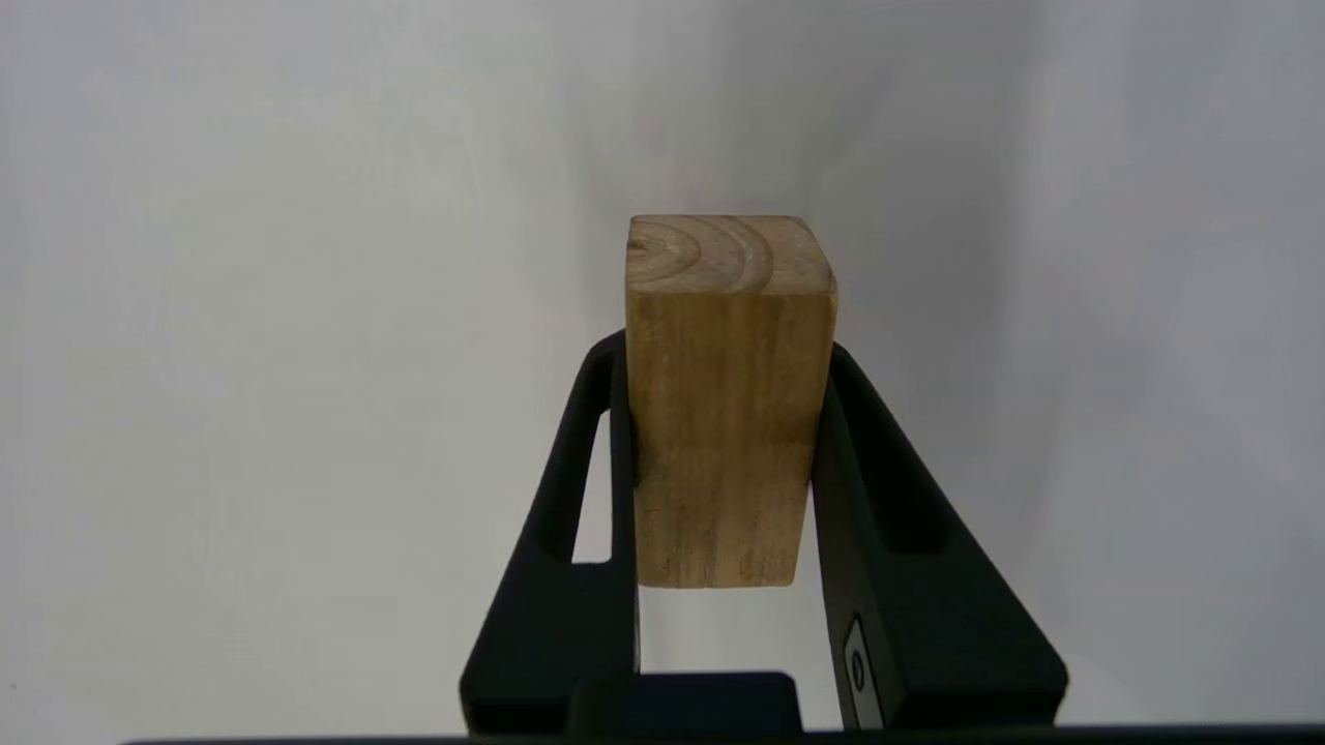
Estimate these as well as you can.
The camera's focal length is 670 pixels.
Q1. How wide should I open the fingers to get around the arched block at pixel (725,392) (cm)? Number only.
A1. 3.1

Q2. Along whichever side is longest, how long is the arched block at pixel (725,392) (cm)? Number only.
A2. 6.9

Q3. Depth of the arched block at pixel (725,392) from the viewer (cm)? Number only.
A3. 10.5

